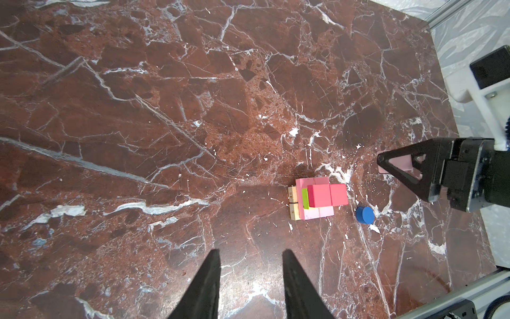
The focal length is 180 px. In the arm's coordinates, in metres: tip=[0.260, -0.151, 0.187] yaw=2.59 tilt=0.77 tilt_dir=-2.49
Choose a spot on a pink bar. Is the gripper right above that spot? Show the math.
Pink bar: at (398, 163)
Where the gripper would land: (211, 226)
Offset right in the picture ~ 0.231 m
Offset up in the picture ~ 0.077 m
Picture right, in the arm's axes = (cos(yaw), sin(yaw)) = (cos(2.59), sin(2.59)) = (-0.852, 0.524)
Picture up, in the arm's axes = (-sin(yaw), cos(yaw)) = (-0.524, -0.852)
Move = offset right * picture right + offset up * picture up = 0.231 * (-0.852, 0.524) + 0.077 * (-0.524, -0.852) = (-0.237, 0.055) m
Target = tip + move = (0.260, -0.151) + (-0.237, 0.055) = (0.023, -0.096) m
Distance to move = sqrt((-0.237)**2 + 0.055**2) = 0.243 m
Lined up (within 0.02 m)? 0.243 >= 0.02, so no
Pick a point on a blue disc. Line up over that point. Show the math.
Blue disc: at (364, 214)
Where the gripper would land: (211, 226)
Offset right in the picture ~ 0.278 m
Offset up in the picture ~ 0.010 m
Picture right, in the arm's axes = (cos(yaw), sin(yaw)) = (cos(2.59), sin(2.59)) = (-0.852, 0.524)
Picture up, in the arm's axes = (-sin(yaw), cos(yaw)) = (-0.524, -0.852)
Move = offset right * picture right + offset up * picture up = 0.278 * (-0.852, 0.524) + 0.010 * (-0.524, -0.852) = (-0.242, 0.137) m
Target = tip + move = (0.260, -0.151) + (-0.242, 0.137) = (0.018, -0.014) m
Distance to move = sqrt((-0.242)**2 + 0.137**2) = 0.278 m
Lined up before the move (within 0.02 m)? 0.278 >= 0.02, so no
